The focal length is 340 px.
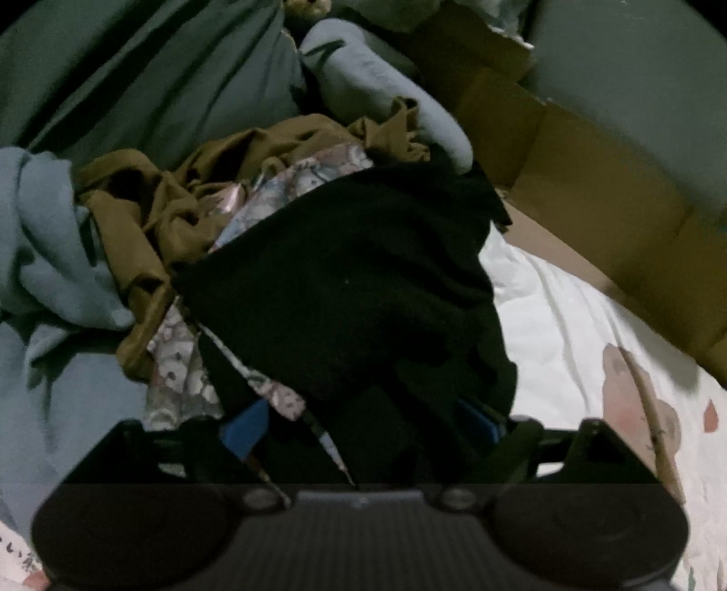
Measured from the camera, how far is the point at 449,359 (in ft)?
0.89

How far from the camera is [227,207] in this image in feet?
0.81

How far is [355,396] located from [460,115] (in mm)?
507

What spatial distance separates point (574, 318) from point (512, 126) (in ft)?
1.07

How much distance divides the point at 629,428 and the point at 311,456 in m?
0.38

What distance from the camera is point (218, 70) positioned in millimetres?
262

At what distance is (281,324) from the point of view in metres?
0.18

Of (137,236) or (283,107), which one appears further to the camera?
(283,107)

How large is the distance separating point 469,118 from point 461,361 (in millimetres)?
434

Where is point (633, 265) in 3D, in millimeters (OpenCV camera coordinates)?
(484, -95, 454)

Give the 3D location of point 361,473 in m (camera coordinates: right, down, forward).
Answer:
(-0.001, 0.101, 0.205)

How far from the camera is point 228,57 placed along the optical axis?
0.865 feet

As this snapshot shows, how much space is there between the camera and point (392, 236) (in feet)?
0.84

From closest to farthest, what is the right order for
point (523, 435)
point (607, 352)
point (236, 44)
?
point (523, 435), point (236, 44), point (607, 352)

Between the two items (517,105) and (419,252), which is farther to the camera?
(517,105)

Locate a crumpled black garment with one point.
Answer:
(346, 291)

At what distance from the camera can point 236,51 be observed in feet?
0.88

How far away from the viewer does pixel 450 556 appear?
0.139 ft
